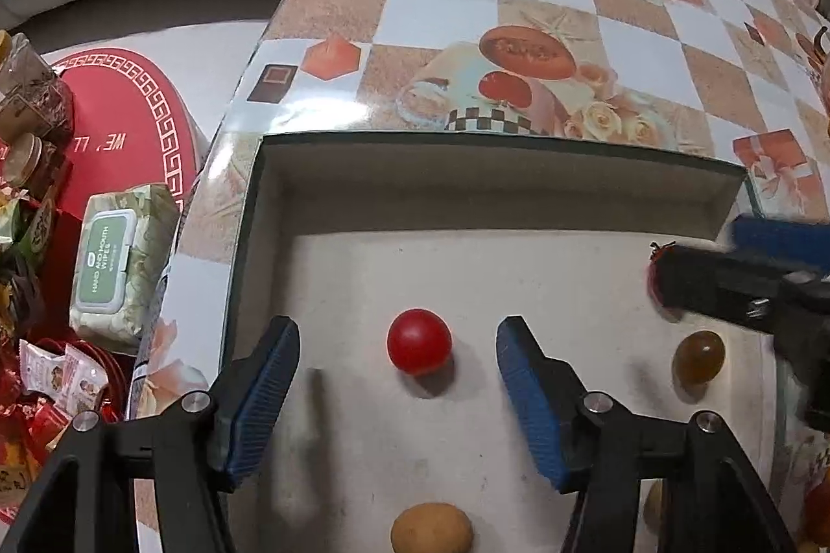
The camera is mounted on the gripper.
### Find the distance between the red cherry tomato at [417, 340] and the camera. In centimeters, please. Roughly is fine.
about 12cm

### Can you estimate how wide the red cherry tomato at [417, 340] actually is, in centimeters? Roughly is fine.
about 2cm

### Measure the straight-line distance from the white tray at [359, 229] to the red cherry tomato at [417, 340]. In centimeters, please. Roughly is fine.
about 5cm

